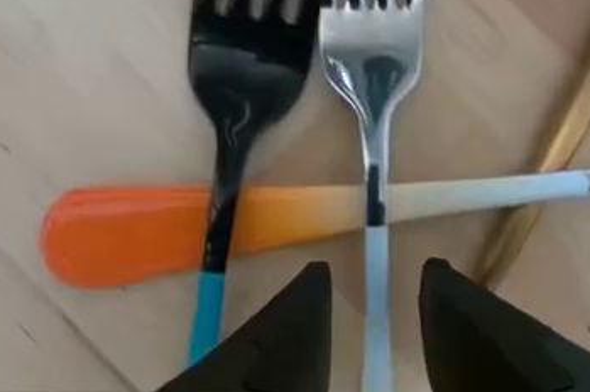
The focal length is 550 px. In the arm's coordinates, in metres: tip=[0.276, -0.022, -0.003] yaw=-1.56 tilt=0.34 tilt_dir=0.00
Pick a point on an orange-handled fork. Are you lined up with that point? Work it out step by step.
Orange-handled fork: at (470, 201)
Going straight down, the gripper lands at: (378, 273)
Offset right in the image ≈ 0.018 m
Offset up in the image ≈ 0.016 m
Image right, in the arm's axes = (cos(yaw), sin(yaw)) = (cos(-1.56), sin(-1.56)) = (0.011, -1.000)
Image up, in the arm's axes = (-sin(yaw), cos(yaw)) = (1.000, 0.011)
Move = offset right × image right + offset up × image up = 0.018 × (0.011, -1.000) + 0.016 × (1.000, 0.011) = (0.016, -0.018) m
Target = tip + move = (0.276, -0.022) + (0.016, -0.018) = (0.292, -0.040) m
Length of the move = √(0.016² + (-0.018)²) = 0.024 m
Lined up (within 0.02 m)? 0.024 ≥ 0.02, so no
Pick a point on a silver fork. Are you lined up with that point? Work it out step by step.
Silver fork: at (372, 66)
Going straight down, the gripper lands at: (378, 273)
Offset right in the image ≈ -0.003 m
Offset up in the image ≈ 0.043 m
Image right, in the arm's axes = (cos(yaw), sin(yaw)) = (cos(-1.56), sin(-1.56)) = (0.011, -1.000)
Image up, in the arm's axes = (-sin(yaw), cos(yaw)) = (1.000, 0.011)
Move = offset right × image right + offset up × image up = -0.003 × (0.011, -1.000) + 0.043 × (1.000, 0.011) = (0.043, 0.003) m
Target = tip + move = (0.276, -0.022) + (0.043, 0.003) = (0.319, -0.019) m
Length of the move = √(0.043² + 0.003²) = 0.043 m
Lined up (within 0.02 m)? 0.043 ≥ 0.02, so no
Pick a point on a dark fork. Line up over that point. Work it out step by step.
Dark fork: at (244, 49)
Going straight down, the gripper lands at: (378, 273)
Offset right in the image ≈ -0.029 m
Offset up in the image ≈ 0.046 m
Image right, in the arm's axes = (cos(yaw), sin(yaw)) = (cos(-1.56), sin(-1.56)) = (0.011, -1.000)
Image up, in the arm's axes = (-sin(yaw), cos(yaw)) = (1.000, 0.011)
Move = offset right × image right + offset up × image up = -0.029 × (0.011, -1.000) + 0.046 × (1.000, 0.011) = (0.046, 0.030) m
Target = tip + move = (0.276, -0.022) + (0.046, 0.030) = (0.322, 0.008) m
Length of the move = √(0.046² + 0.030²) = 0.055 m
Lined up already (within 0.02 m)? 0.055 ≥ 0.02, so no
